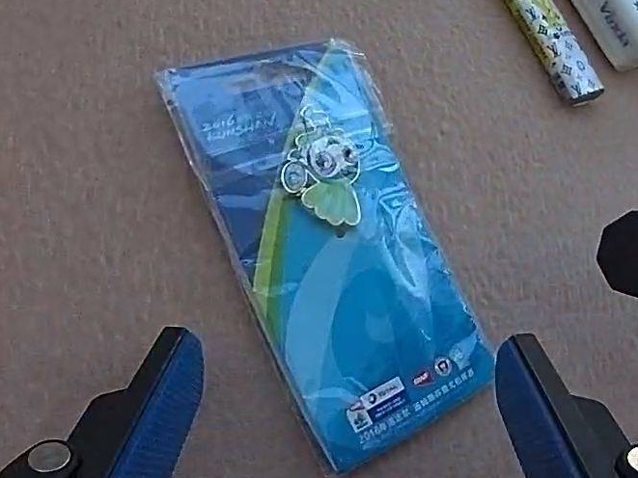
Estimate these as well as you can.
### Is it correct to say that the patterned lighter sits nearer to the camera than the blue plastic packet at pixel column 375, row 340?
no

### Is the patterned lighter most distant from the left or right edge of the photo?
left

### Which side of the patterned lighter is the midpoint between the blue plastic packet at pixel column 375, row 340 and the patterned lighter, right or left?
left

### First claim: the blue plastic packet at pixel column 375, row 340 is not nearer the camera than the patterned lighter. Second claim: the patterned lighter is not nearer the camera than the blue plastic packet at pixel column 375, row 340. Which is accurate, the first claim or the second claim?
the second claim

